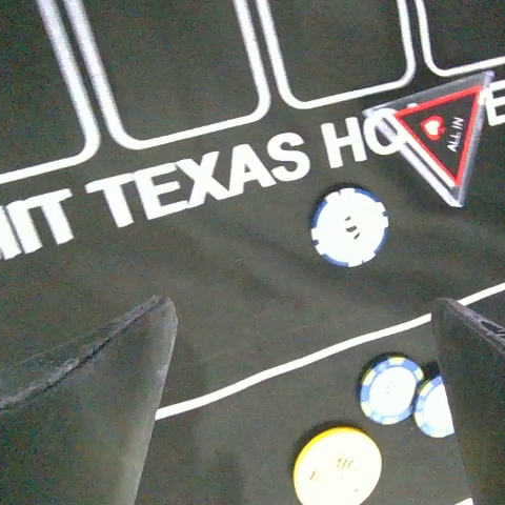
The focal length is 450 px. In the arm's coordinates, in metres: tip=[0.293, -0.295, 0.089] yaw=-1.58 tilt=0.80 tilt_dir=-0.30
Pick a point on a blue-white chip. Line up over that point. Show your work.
Blue-white chip: at (350, 223)
Going straight down, the gripper lands at: (255, 269)
Offset right in the image ≈ 0.050 m
Offset up in the image ≈ 0.021 m
Image right, in the arm's axes = (cos(yaw), sin(yaw)) = (cos(-1.58), sin(-1.58)) = (-0.009, -1.000)
Image up, in the arm's axes = (-sin(yaw), cos(yaw)) = (1.000, -0.009)
Move = offset right × image right + offset up × image up = 0.050 × (-0.009, -1.000) + 0.021 × (1.000, -0.009) = (0.021, -0.050) m
Goal = tip + move = (0.293, -0.295) + (0.021, -0.050) = (0.314, -0.345) m
Distance to move = √(0.021² + (-0.050)²) = 0.054 m
Lined up already (within 0.02 m)? 0.054 ≥ 0.02, so no
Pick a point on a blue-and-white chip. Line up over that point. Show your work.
Blue-and-white chip: at (435, 423)
Going straight down, the gripper lands at: (255, 269)
Offset right in the image ≈ 0.104 m
Offset up in the image ≈ -0.096 m
Image right, in the arm's axes = (cos(yaw), sin(yaw)) = (cos(-1.58), sin(-1.58)) = (-0.009, -1.000)
Image up, in the arm's axes = (-sin(yaw), cos(yaw)) = (1.000, -0.009)
Move = offset right × image right + offset up × image up = 0.104 × (-0.009, -1.000) + (-0.096) × (1.000, -0.009) = (-0.097, -0.103) m
Goal = tip + move = (0.293, -0.295) + (-0.097, -0.103) = (0.196, -0.398) m
Distance to move = √((-0.097)² + (-0.103)²) = 0.141 m
Lined up already (within 0.02 m)? 0.141 ≥ 0.02, so no
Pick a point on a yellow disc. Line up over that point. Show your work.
Yellow disc: at (338, 460)
Going straight down, the gripper lands at: (255, 269)
Offset right in the image ≈ 0.045 m
Offset up in the image ≈ -0.110 m
Image right, in the arm's axes = (cos(yaw), sin(yaw)) = (cos(-1.58), sin(-1.58)) = (-0.009, -1.000)
Image up, in the arm's axes = (-sin(yaw), cos(yaw)) = (1.000, -0.009)
Move = offset right × image right + offset up × image up = 0.045 × (-0.009, -1.000) + (-0.110) × (1.000, -0.009) = (-0.110, -0.044) m
Goal = tip + move = (0.293, -0.295) + (-0.110, -0.044) = (0.183, -0.339) m
Distance to move = √((-0.110)² + (-0.044)²) = 0.118 m
Lined up already (within 0.02 m)? 0.118 ≥ 0.02, so no
